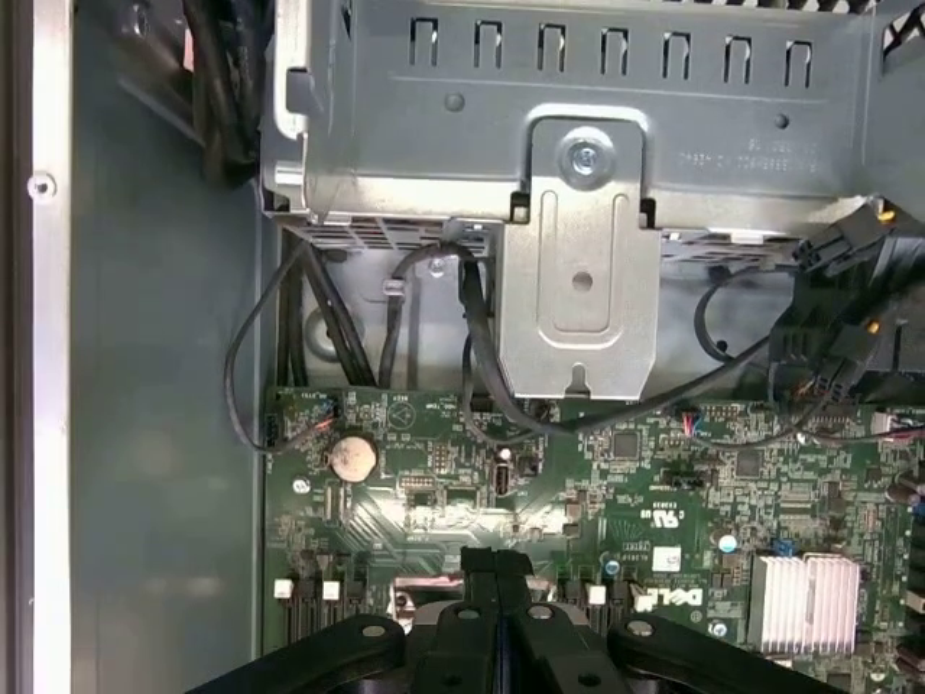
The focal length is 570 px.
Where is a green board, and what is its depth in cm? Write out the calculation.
Location: (630, 498)
Edge pixels: (265, 516), (907, 560)
Span in the image = sqrt((907 - 265)^2 + (560 - 516)^2) = 644 px
Physical span ≈ 30.5 cm
Distance from the camera = focal length * physical span / span in the image = 570 * 30.5 / 644 = 27.0 cm
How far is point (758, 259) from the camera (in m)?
0.241
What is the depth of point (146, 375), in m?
0.156
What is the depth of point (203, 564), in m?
0.200
